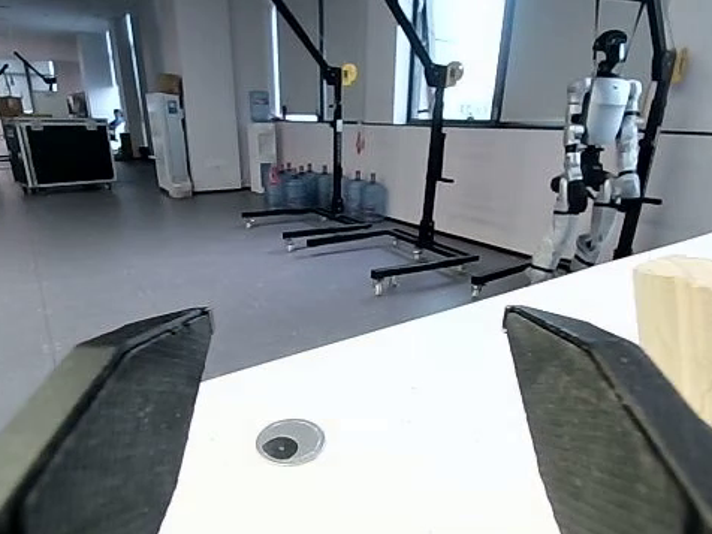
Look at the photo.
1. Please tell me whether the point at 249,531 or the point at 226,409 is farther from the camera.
the point at 226,409
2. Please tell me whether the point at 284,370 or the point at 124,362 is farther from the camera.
the point at 284,370
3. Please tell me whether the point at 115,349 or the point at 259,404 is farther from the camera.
the point at 259,404
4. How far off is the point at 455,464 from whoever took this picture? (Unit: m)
0.359 meters
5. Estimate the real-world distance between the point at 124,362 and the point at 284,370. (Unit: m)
0.438 meters
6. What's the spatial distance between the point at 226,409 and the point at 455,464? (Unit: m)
0.216 meters
